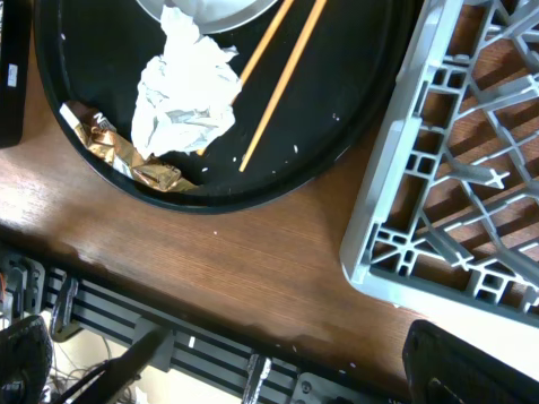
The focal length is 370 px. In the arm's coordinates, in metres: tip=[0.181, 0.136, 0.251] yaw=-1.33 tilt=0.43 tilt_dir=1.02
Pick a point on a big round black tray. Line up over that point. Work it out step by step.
Big round black tray: pixel (97, 37)
Going straight down, the gripper lands at: (309, 206)
Gap right in the image ≈ -0.224 m
Gap up in the image ≈ 0.170 m
Image right, in the arm's axes = (cos(yaw), sin(yaw)) = (cos(-1.33), sin(-1.33)) = (0.238, -0.971)
Image up, in the arm's axes = (-sin(yaw), cos(yaw)) = (0.971, 0.238)
Move = gap right * image right + gap up * image up = -0.224 * (0.238, -0.971) + 0.170 * (0.971, 0.238) = (0.112, 0.258) m
Target = tip + move = (0.181, 0.136) + (0.112, 0.258) = (0.293, 0.394) m
Distance to move = sqrt(0.112^2 + 0.258^2) = 0.281 m
Lined up to begin with (within 0.02 m)? 0.281 >= 0.02, so no
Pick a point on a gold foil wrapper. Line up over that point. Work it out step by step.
Gold foil wrapper: pixel (90, 125)
Going straight down, the gripper lands at: (309, 206)
Gap right in the image ≈ -0.225 m
Gap up in the image ≈ 0.079 m
Image right, in the arm's axes = (cos(yaw), sin(yaw)) = (cos(-1.33), sin(-1.33)) = (0.238, -0.971)
Image up, in the arm's axes = (-sin(yaw), cos(yaw)) = (0.971, 0.238)
Move = gap right * image right + gap up * image up = -0.225 * (0.238, -0.971) + 0.079 * (0.971, 0.238) = (0.023, 0.237) m
Target = tip + move = (0.181, 0.136) + (0.023, 0.237) = (0.204, 0.373) m
Distance to move = sqrt(0.023^2 + 0.237^2) = 0.238 m
Lined up to begin with (within 0.02 m)? 0.238 >= 0.02, so no
